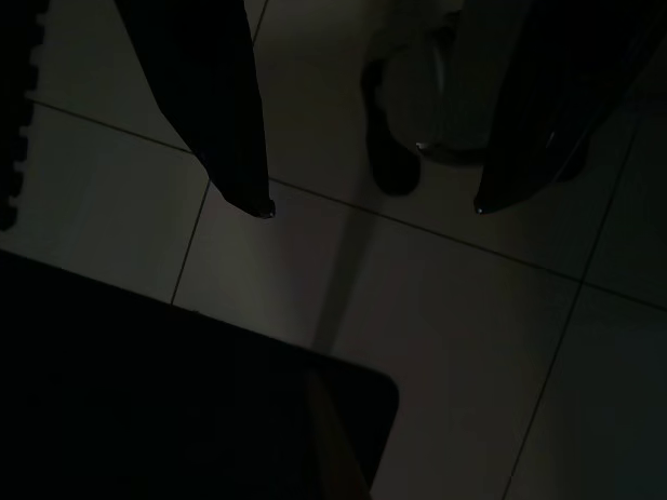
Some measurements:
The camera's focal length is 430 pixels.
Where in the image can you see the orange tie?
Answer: Orange tie not found
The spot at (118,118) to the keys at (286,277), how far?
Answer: No keys in this image
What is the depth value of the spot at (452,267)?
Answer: 0.65 meters
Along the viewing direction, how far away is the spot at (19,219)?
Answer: 0.67 meters
